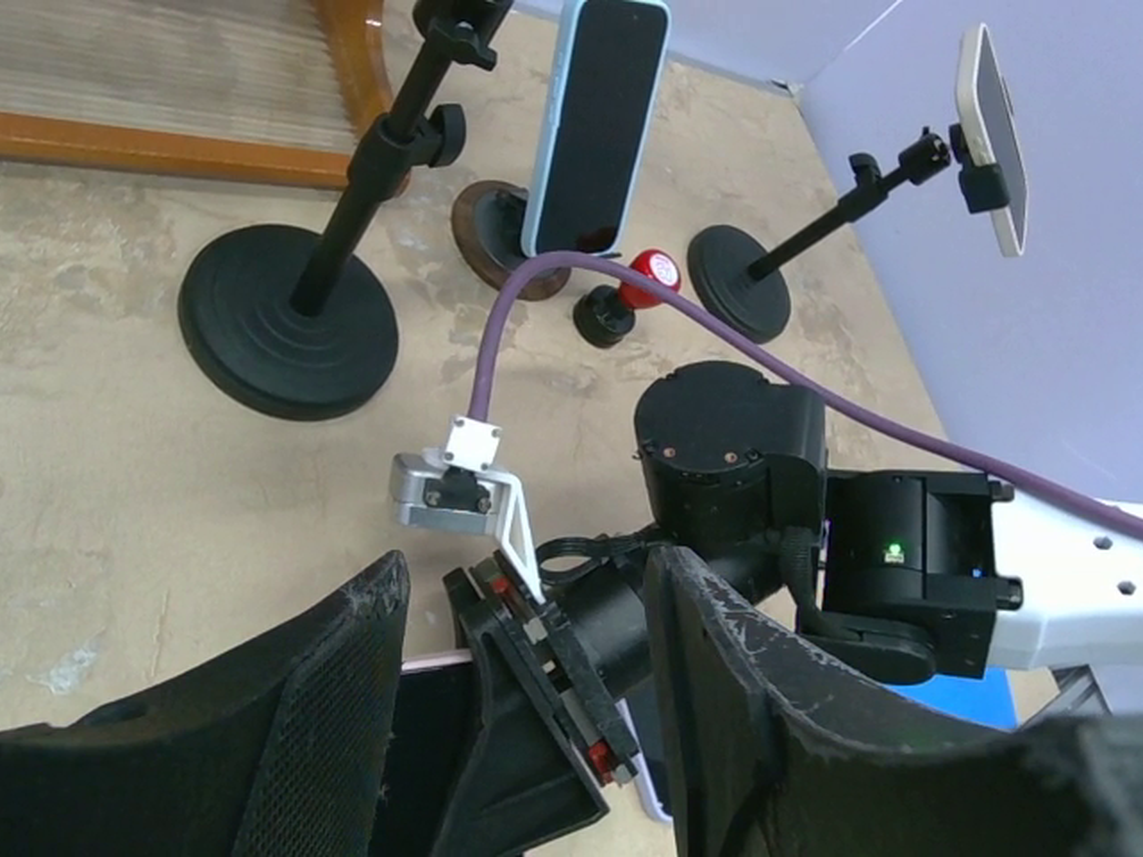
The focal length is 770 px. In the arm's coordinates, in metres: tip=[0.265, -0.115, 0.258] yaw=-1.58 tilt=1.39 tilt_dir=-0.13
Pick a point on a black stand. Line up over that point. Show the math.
Black stand: at (284, 307)
Going straight down, the gripper lands at: (240, 734)
Offset right in the image ≈ -0.028 m (measured in the arm's xy plane; from this camera angle, the point appears right of the landing spot)
Offset up in the image ≈ 0.199 m
Image right, in the arm's axes = (cos(yaw), sin(yaw)) = (cos(-1.58), sin(-1.58)) = (-0.009, -1.000)
Image up, in the arm's axes = (-sin(yaw), cos(yaw)) = (1.000, -0.009)
Move = offset right × image right + offset up × image up = -0.028 × (-0.009, -1.000) + 0.199 × (1.000, -0.009) = (0.199, 0.026) m
Target = tip + move = (0.265, -0.115) + (0.199, 0.026) = (0.464, -0.089) m
Length of the move = √(0.199² + 0.026²) = 0.201 m
Lined up to begin with (within 0.02 m)? 0.201 ≥ 0.02, so no
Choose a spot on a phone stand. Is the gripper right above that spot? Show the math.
Phone stand: at (490, 206)
Going straight down, the gripper lands at: (240, 734)
Offset right in the image ≈ 0.083 m
Offset up in the image ≈ 0.342 m
Image right, in the arm's axes = (cos(yaw), sin(yaw)) = (cos(-1.58), sin(-1.58)) = (-0.009, -1.000)
Image up, in the arm's axes = (-sin(yaw), cos(yaw)) = (1.000, -0.009)
Move = offset right × image right + offset up × image up = 0.083 × (-0.009, -1.000) + 0.342 × (1.000, -0.009) = (0.341, -0.086) m
Target = tip + move = (0.265, -0.115) + (0.341, -0.086) = (0.606, -0.201) m
Length of the move = √(0.341² + (-0.086)²) = 0.352 m
Lined up (within 0.02 m)? 0.352 ≥ 0.02, so no
